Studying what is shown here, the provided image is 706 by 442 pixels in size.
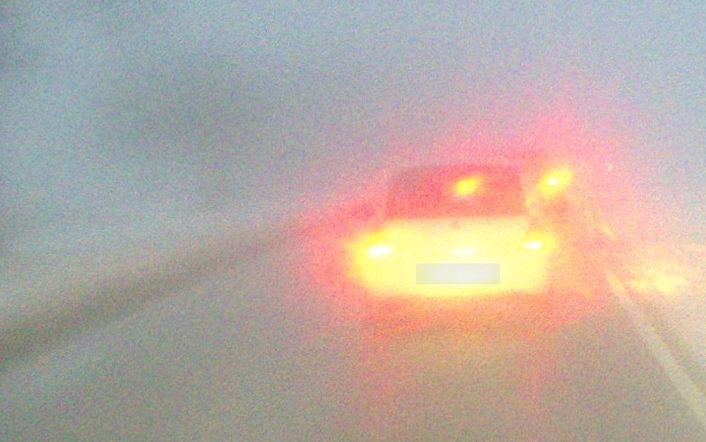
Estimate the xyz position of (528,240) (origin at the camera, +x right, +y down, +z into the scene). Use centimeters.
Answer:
(142, 16, 2401)

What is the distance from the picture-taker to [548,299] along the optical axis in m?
23.9

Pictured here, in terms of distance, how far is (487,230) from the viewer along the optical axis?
78.8 feet

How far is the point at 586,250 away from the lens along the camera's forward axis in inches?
948

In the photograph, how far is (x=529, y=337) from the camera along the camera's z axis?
2402 cm

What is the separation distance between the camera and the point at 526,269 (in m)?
24.0

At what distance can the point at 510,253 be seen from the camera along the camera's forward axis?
24.0 m

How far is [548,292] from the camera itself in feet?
78.7

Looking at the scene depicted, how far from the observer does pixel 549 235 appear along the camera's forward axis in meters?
24.0

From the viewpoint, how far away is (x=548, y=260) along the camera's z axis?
23.9m
